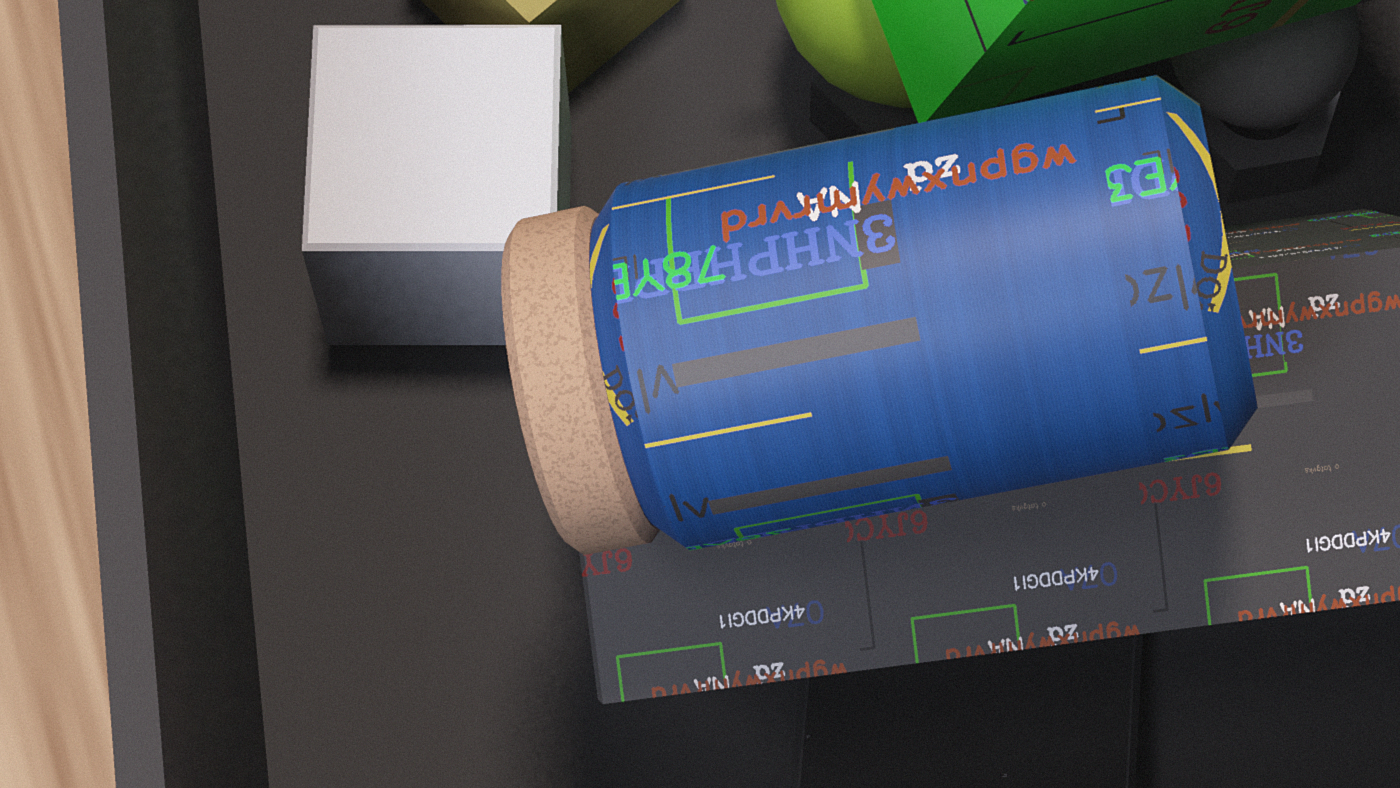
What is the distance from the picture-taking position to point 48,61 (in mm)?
807

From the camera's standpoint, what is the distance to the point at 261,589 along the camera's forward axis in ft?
2.482

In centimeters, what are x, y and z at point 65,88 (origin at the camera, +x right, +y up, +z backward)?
(-10.7, 5.2, -61.4)

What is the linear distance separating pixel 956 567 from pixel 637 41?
0.192 metres

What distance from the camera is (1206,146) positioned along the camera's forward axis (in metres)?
0.586

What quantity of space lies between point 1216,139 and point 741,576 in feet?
0.588

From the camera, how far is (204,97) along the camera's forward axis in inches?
31.24

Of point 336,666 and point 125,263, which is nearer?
point 125,263

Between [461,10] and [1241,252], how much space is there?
0.637 feet

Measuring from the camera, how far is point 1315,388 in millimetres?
657

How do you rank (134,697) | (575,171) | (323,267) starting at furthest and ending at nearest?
(575,171) > (323,267) > (134,697)

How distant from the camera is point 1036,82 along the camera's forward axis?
70.5 cm

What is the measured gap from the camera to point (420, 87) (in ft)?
2.437

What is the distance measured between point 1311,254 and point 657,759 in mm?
175

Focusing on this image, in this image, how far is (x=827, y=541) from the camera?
655 millimetres

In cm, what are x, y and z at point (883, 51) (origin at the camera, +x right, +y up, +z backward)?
(3.7, 6.9, -73.2)

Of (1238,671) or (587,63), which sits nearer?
(1238,671)

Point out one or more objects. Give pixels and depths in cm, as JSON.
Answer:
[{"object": "jar", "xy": [880, 323], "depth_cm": 58.1}]
